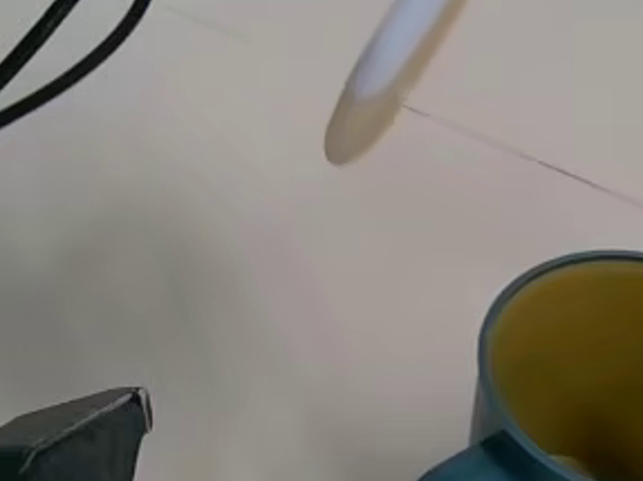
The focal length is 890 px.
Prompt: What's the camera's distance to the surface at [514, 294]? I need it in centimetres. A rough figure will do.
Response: I'd say 22 centimetres.

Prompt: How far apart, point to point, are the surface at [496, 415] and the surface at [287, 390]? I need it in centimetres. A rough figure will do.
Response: Just about 13 centimetres.

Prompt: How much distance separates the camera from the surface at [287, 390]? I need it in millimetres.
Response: Its depth is about 319 millimetres.

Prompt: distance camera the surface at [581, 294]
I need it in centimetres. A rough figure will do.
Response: Looks like 23 centimetres.

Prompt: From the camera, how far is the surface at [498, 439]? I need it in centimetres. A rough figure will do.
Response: 20 centimetres from the camera.

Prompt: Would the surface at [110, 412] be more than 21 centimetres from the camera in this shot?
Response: Nope.

